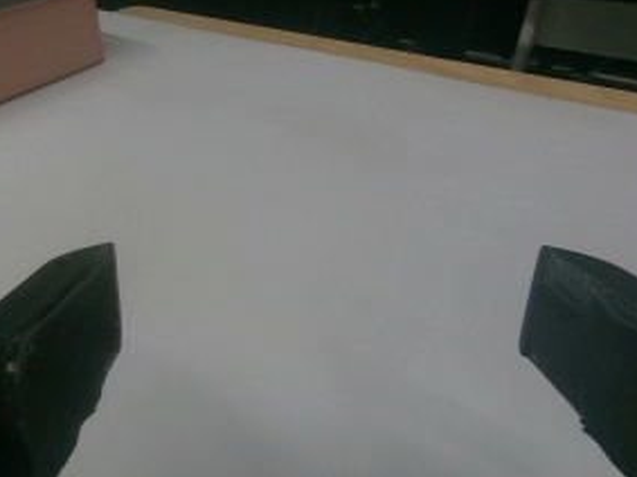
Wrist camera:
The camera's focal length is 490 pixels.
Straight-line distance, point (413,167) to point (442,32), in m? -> around 1.696 m
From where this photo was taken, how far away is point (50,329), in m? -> around 0.064 m
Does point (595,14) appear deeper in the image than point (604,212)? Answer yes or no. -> yes
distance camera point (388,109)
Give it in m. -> around 0.403 m
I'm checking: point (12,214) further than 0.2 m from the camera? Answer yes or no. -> yes
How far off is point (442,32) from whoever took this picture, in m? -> around 1.829 m
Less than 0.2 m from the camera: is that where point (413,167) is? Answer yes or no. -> no
